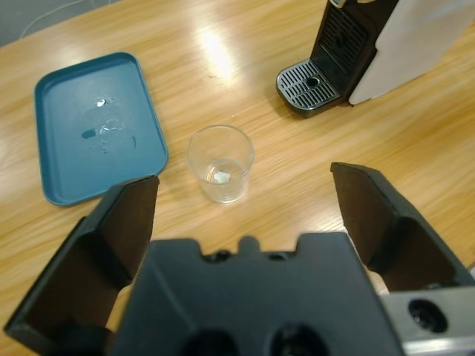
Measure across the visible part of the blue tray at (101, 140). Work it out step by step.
True size ~ 17.0 cm
Edges: (39, 145), (153, 109)
Size in pixels = sqrt((153 - 39)**2 + (145 - 109)**2) = 120 px
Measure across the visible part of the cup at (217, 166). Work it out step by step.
True size ~ 9.2 cm
Edges: (211, 198), (226, 125)
Size in pixels = sqrt((226 - 211)**2 + (198 - 125)**2) = 75 px
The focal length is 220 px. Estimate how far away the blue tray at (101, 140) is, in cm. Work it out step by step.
Distance from the camera = focal length * true size / size in pixels = 220 * 17.0 / 120 = 31.2 cm
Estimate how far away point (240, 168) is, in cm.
31.0
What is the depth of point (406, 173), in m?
0.316
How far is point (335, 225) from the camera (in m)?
0.292
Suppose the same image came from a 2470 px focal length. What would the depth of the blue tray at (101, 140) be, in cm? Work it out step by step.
Distance from the camera = focal length * true size / size in pixels = 2470 * 17.0 / 120 = 349.9 cm
